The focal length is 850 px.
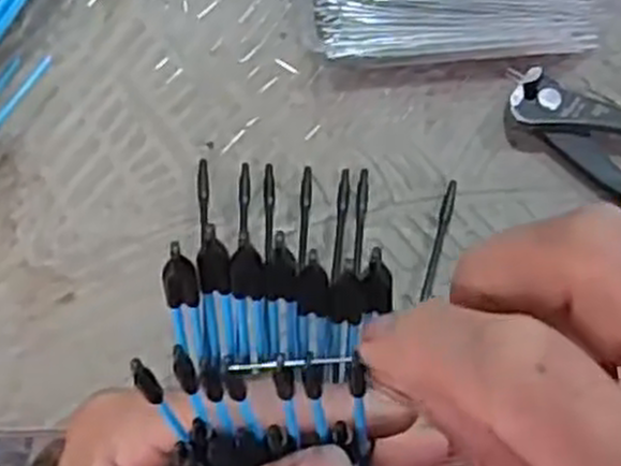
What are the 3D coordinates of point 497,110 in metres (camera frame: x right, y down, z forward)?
(0.082, -0.055, 0.367)

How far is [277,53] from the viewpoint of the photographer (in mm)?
381

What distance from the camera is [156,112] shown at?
14.61 inches

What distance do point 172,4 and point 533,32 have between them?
16.8cm

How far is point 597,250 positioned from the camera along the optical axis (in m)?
0.145

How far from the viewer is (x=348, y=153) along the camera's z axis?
0.360m

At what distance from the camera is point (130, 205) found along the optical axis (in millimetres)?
355

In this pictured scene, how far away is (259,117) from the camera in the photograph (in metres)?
0.368

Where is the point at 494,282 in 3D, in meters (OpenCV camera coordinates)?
(0.035, 0.009, 0.161)

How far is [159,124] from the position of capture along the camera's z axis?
0.369m

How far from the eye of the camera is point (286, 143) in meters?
0.363

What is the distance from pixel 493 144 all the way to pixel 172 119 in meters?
0.140

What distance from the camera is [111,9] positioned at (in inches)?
15.45

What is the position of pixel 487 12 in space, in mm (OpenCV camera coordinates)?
(81, -101, 378)
